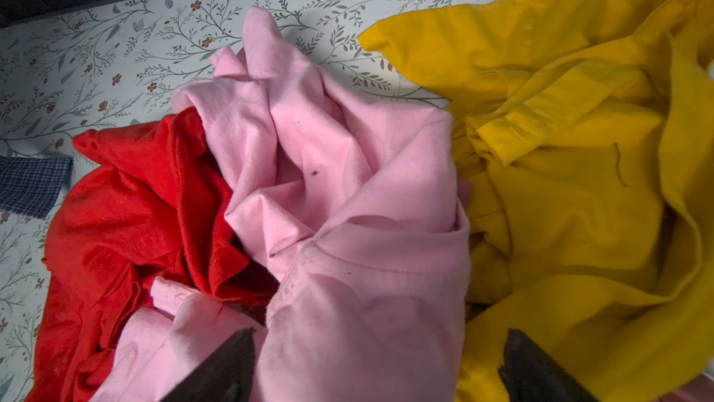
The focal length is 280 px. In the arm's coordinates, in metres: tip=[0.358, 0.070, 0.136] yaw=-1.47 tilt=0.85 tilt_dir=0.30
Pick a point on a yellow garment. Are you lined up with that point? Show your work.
Yellow garment: at (605, 157)
Going straight down, the gripper lands at: (414, 319)
Offset right in the picture: about 0.118 m
Offset up in the picture: about 0.081 m
Picture right, in the arm's axes = (cos(yaw), sin(yaw)) = (cos(-1.47), sin(-1.47)) = (0.101, -0.995)
Picture up, in the arm's axes = (-sin(yaw), cos(yaw)) = (0.995, 0.101)
Move = offset right * picture right + offset up * picture up = 0.118 * (0.101, -0.995) + 0.081 * (0.995, 0.101) = (0.093, -0.109) m
Target = tip + move = (0.358, 0.070) + (0.093, -0.109) = (0.451, -0.039) m
Length of the move = sqrt(0.093^2 + (-0.109)^2) = 0.143 m
Lined up (within 0.02 m)? 0.143 >= 0.02, so no
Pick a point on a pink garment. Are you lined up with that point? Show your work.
Pink garment: at (346, 212)
Going straight down, the gripper lands at: (414, 319)
Offset right in the picture: about -0.022 m
Offset up in the picture: about 0.052 m
Picture right, in the arm's axes = (cos(yaw), sin(yaw)) = (cos(-1.47), sin(-1.47)) = (0.101, -0.995)
Picture up, in the arm's axes = (-sin(yaw), cos(yaw)) = (0.995, 0.101)
Move = offset right * picture right + offset up * picture up = -0.022 * (0.101, -0.995) + 0.052 * (0.995, 0.101) = (0.050, 0.027) m
Target = tip + move = (0.358, 0.070) + (0.050, 0.027) = (0.408, 0.097) m
Length of the move = sqrt(0.050^2 + 0.027^2) = 0.057 m
Lined up (within 0.02 m)? 0.057 >= 0.02, so no
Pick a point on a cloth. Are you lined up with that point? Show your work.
Cloth: at (138, 226)
Going straight down, the gripper lands at: (414, 319)
Offset right in the picture: about -0.212 m
Offset up in the picture: about 0.067 m
Picture right, in the arm's axes = (cos(yaw), sin(yaw)) = (cos(-1.47), sin(-1.47)) = (0.101, -0.995)
Picture up, in the arm's axes = (-sin(yaw), cos(yaw)) = (0.995, 0.101)
Move = offset right * picture right + offset up * picture up = -0.212 * (0.101, -0.995) + 0.067 * (0.995, 0.101) = (0.045, 0.218) m
Target = tip + move = (0.358, 0.070) + (0.045, 0.218) = (0.403, 0.288) m
Length of the move = sqrt(0.045^2 + 0.218^2) = 0.223 m
Lined up (within 0.02 m)? 0.223 >= 0.02, so no
